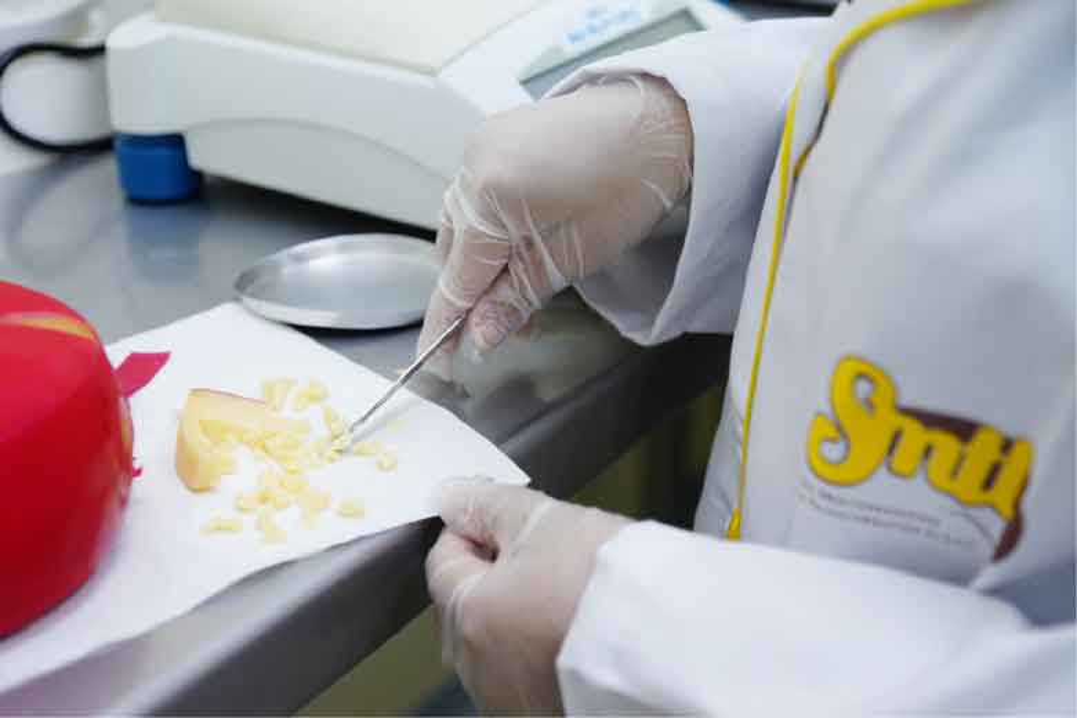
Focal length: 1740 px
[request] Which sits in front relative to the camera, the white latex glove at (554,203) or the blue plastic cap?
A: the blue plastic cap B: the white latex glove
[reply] B
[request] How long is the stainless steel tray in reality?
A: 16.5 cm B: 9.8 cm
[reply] B
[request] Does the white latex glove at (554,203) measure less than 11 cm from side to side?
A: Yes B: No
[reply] A
